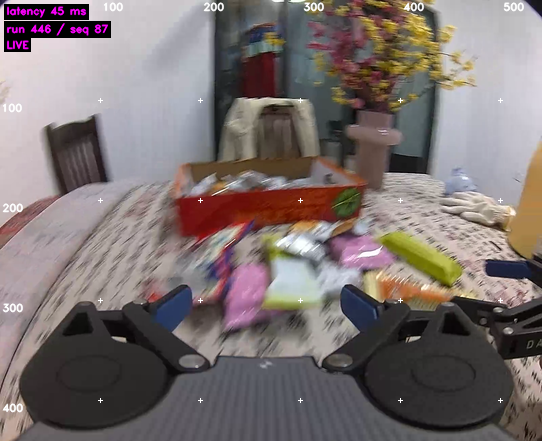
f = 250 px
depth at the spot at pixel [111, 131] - 1245 mm
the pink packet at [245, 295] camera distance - 238 mm
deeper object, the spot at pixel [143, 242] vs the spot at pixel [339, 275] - the spot at pixel [143, 242]
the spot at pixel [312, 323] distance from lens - 234 mm
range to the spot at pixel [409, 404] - 38 mm
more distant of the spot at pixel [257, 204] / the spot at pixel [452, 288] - the spot at pixel [257, 204]
